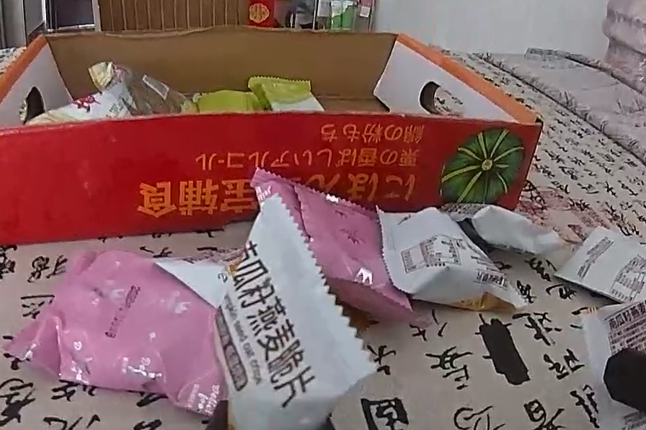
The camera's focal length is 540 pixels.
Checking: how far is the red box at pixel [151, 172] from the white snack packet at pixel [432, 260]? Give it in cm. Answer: Approximately 14.0 cm.
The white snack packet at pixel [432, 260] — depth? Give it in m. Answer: Approximately 0.232 m.
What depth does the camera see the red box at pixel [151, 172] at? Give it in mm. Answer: Approximately 259 mm.
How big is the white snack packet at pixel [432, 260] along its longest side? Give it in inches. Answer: Approximately 2.7 in.
